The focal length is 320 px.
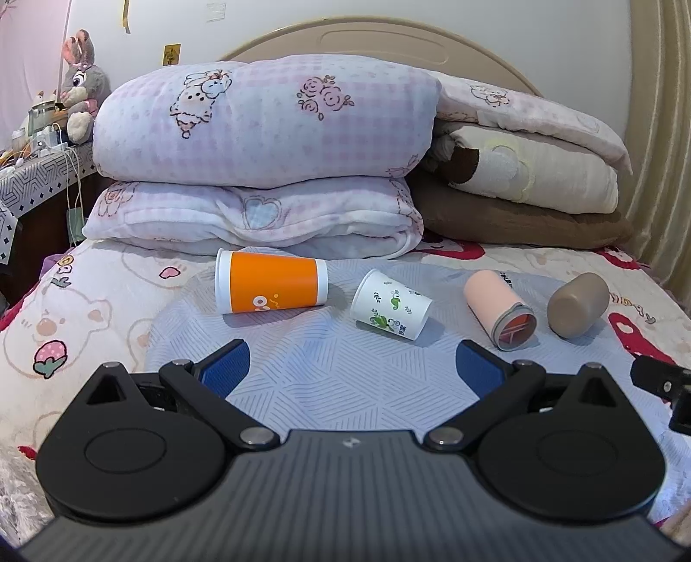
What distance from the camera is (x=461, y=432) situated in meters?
0.061

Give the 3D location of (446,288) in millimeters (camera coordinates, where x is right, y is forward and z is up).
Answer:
(148, 473, -31)

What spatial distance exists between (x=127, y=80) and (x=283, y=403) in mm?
1369

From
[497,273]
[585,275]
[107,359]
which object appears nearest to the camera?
[107,359]

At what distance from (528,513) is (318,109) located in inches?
19.20

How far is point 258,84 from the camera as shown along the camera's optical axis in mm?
430

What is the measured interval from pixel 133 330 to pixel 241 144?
1.032 feet

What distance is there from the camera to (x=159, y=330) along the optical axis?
34.1 cm

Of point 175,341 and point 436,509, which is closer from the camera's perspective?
point 436,509

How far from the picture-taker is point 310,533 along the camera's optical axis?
0.036 metres

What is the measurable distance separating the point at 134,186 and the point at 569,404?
63.2 cm

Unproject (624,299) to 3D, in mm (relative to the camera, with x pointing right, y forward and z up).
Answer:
(589, 497, -67)

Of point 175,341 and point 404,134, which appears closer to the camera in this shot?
point 175,341

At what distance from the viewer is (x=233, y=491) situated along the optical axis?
4.3cm

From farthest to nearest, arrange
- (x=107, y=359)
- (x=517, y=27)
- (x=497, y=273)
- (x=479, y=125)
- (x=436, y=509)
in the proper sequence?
(x=517, y=27) > (x=479, y=125) > (x=497, y=273) > (x=107, y=359) > (x=436, y=509)

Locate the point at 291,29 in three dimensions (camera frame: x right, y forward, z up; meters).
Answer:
(-0.179, 0.790, 0.746)

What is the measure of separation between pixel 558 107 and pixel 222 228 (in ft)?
2.543

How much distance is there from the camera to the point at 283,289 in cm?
37.4

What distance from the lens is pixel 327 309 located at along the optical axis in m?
0.396

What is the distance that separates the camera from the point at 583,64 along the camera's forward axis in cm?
80.2

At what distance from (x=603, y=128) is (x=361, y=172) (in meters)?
0.641

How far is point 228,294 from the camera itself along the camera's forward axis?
35.0cm

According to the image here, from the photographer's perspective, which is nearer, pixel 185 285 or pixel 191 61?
pixel 185 285
